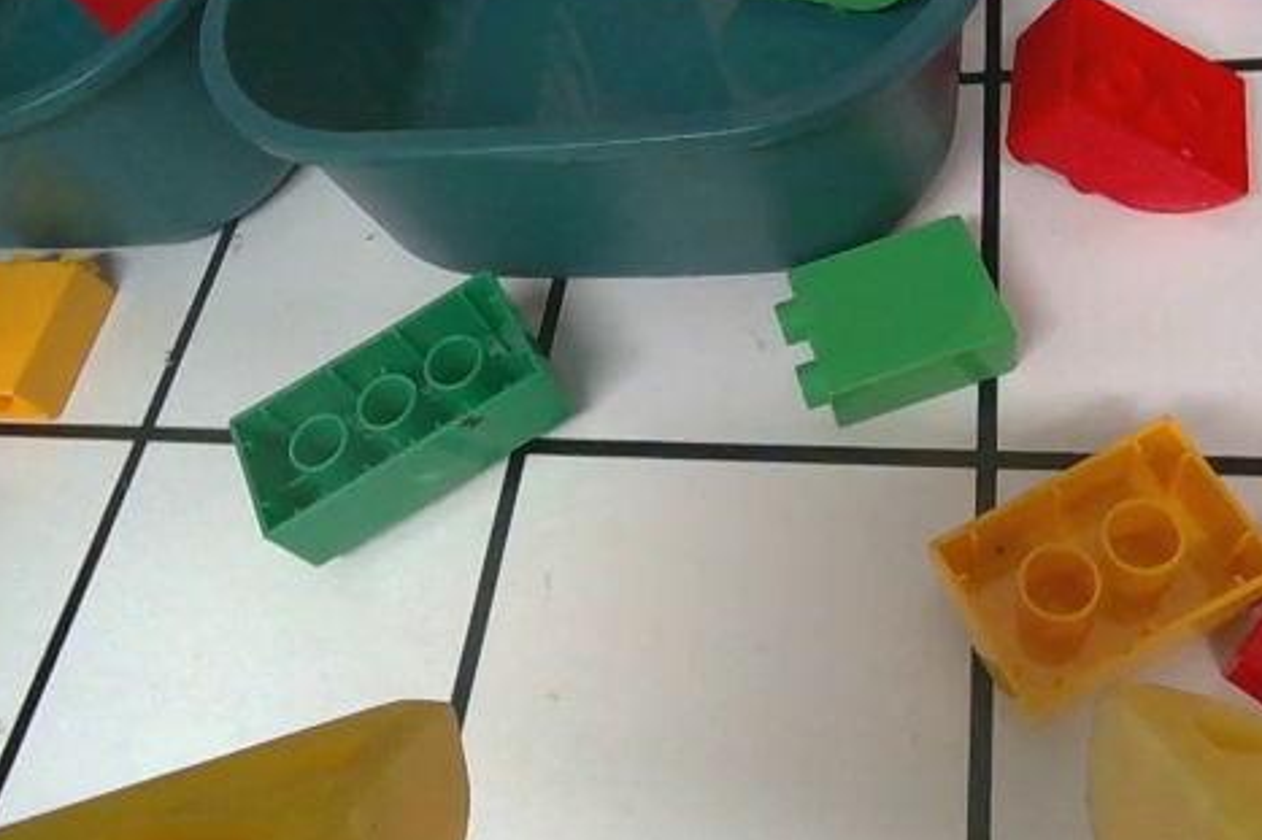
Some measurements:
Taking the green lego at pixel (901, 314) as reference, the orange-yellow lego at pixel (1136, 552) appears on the right side in the photo.
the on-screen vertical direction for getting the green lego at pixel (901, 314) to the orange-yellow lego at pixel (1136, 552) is down
